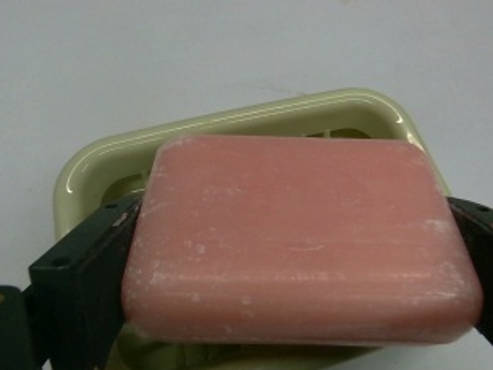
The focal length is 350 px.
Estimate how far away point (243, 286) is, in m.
0.067
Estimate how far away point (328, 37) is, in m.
0.182
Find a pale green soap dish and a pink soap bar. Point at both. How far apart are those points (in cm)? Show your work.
Pale green soap dish: at (354, 113), depth ~ 12.8 cm
Pink soap bar: at (299, 248), depth ~ 7.1 cm
Gap in the image plane ~ 4.9 cm
Depth gap = 12.8 - 7.1 = 5.7 cm
Total distance = sqrt(gap in the image plane**2 + depth gap**2) = sqrt(4.9**2 + 5.7**2) = 7.5 cm
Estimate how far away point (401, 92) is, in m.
0.170
